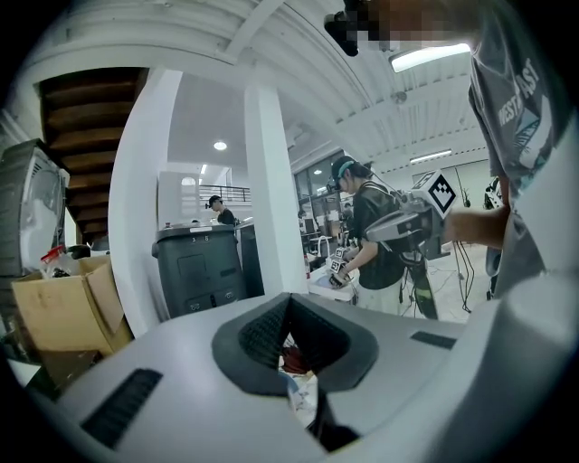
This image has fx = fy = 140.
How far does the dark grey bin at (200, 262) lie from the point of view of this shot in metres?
0.74

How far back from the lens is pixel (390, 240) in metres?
0.22

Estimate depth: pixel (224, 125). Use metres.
2.32

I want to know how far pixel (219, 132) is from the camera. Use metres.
2.49

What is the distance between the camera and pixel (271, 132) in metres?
0.85

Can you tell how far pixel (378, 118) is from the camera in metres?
1.63

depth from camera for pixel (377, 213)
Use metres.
0.60

